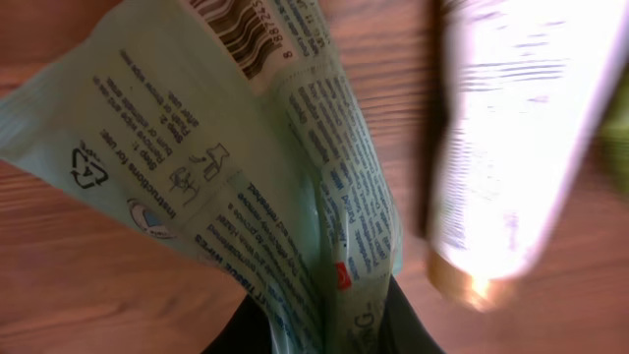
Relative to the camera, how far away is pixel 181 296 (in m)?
0.23

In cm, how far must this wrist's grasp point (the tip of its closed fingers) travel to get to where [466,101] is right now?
8.9

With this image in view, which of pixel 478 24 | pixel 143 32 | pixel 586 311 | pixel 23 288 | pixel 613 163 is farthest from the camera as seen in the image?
pixel 586 311

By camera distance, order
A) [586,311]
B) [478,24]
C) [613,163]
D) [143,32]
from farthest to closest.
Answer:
[586,311] > [613,163] > [143,32] > [478,24]

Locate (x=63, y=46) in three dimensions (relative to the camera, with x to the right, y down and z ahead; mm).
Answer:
(-108, -56, 135)

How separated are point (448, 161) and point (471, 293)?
3.01 inches

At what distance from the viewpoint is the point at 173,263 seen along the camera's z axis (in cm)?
20.7

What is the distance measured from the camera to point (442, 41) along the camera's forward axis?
0.14 m

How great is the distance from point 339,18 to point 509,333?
28.2cm

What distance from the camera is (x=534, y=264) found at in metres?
0.22

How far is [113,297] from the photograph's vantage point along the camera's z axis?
0.23 m

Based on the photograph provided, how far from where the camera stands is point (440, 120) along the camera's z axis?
0.512 feet

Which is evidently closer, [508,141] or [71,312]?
[508,141]

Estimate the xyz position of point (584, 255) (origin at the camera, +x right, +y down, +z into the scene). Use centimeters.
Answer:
(18.1, 5.2, 21.3)

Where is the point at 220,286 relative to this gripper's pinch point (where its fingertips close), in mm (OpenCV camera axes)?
(-65, 42, 126)

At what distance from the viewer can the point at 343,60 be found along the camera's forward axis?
13.9cm

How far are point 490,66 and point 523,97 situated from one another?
1.8 centimetres

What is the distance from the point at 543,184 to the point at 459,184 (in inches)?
1.38

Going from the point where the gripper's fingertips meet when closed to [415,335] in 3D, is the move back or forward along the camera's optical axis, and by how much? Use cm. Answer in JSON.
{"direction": "back", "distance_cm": 3.9}

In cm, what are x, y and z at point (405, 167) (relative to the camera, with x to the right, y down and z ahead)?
(4.8, -0.6, 17.1)

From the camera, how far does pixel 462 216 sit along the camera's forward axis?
5.62 inches

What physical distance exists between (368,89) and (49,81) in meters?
0.14

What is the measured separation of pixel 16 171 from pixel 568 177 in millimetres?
299

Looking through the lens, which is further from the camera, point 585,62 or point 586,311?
point 586,311

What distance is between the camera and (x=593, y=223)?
0.20 m

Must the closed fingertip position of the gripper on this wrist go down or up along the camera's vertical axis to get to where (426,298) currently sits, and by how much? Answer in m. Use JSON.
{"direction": "down", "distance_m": 0.055}

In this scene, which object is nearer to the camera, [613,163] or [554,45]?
[554,45]
